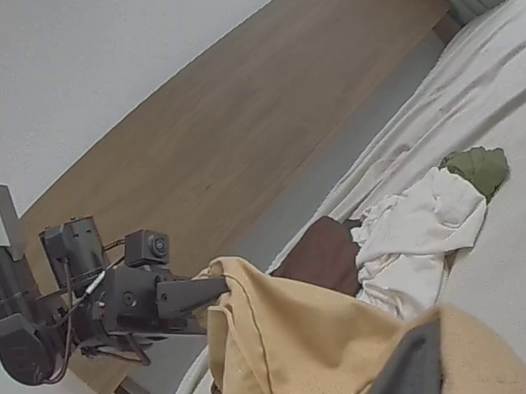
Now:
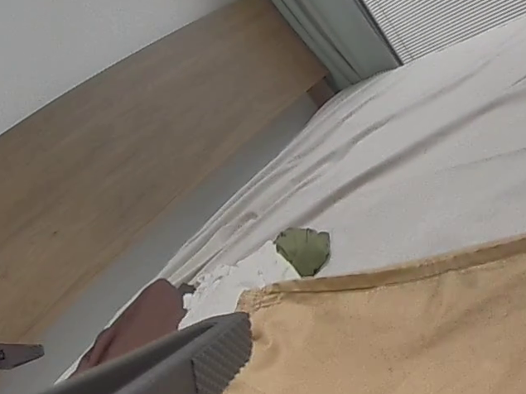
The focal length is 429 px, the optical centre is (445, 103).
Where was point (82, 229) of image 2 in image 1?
[234, 181]
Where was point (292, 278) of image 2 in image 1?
[474, 197]
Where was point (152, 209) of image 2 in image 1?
[300, 155]
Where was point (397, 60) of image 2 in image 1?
out of view
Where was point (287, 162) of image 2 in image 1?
[428, 95]
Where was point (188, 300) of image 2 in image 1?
[357, 234]
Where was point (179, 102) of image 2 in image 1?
[313, 49]
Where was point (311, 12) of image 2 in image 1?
out of view
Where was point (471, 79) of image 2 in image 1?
out of view
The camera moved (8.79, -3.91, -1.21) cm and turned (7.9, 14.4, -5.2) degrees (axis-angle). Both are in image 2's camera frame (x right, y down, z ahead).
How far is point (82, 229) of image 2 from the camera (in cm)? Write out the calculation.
In image 1: (234, 181)
Lens distortion: too large to triangulate
Estimated depth ≈ 77.5 cm
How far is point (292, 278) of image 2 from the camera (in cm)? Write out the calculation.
In image 1: (474, 197)
Lens distortion: too large to triangulate
Estimated depth ≈ 50.0 cm
